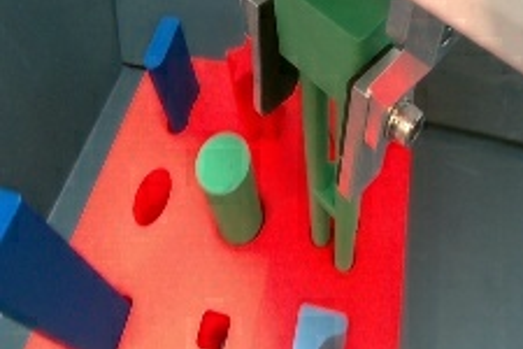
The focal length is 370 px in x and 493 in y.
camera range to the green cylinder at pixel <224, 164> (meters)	0.21
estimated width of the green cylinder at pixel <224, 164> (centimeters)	3
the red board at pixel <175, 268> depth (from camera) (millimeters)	244
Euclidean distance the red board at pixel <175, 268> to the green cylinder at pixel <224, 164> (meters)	0.07
